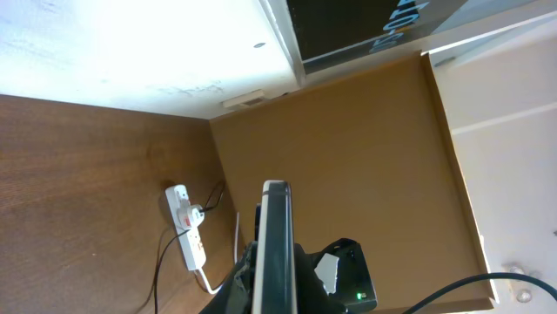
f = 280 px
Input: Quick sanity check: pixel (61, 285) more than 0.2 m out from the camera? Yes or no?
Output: Yes.
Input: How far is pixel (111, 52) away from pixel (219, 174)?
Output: 0.718 m.
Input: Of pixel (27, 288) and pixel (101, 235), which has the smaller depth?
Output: Pixel (27, 288).
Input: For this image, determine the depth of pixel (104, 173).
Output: 0.503 m.
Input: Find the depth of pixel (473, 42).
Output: 1.015 m.
